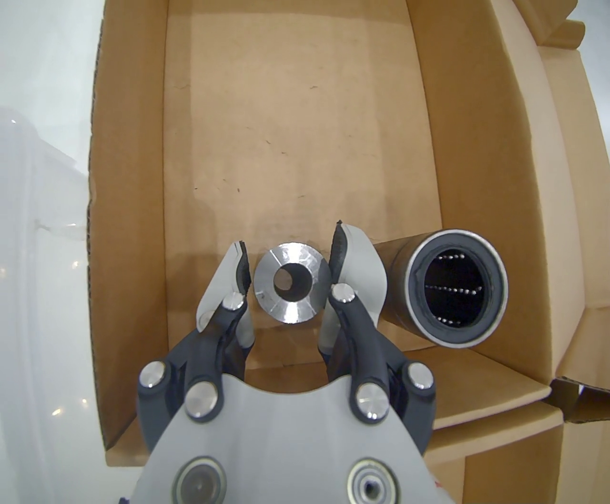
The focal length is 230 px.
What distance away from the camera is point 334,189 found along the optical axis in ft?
0.54

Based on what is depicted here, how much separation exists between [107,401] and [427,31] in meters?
0.30

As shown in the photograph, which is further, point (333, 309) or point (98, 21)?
point (98, 21)

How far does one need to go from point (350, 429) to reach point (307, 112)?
0.598 feet

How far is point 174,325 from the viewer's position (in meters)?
0.15

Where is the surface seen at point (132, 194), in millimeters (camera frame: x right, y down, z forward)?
(-87, -24, 116)

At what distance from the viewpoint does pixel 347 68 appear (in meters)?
0.17

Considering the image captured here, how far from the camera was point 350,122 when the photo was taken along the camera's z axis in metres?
0.17

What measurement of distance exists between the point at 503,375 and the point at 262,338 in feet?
0.47

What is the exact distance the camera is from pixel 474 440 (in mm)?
95

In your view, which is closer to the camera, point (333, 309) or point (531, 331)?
point (333, 309)

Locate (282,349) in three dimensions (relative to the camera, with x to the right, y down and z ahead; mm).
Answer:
(-11, 73, 153)

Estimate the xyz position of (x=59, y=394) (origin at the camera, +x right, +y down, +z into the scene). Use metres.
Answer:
(-0.165, 0.105, 0.139)

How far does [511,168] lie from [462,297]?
8.0 centimetres

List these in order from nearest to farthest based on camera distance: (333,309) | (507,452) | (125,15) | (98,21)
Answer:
1. (333,309)
2. (125,15)
3. (507,452)
4. (98,21)

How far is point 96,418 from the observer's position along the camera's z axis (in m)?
0.14

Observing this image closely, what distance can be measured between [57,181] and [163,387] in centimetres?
8.1

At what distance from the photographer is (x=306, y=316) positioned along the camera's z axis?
0.369 ft

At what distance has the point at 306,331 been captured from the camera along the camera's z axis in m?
0.16

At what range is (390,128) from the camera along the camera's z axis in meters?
0.17

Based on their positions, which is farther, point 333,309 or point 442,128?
point 442,128

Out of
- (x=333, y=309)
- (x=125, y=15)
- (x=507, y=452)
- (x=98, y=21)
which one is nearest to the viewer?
(x=333, y=309)

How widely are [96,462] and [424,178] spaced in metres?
0.32
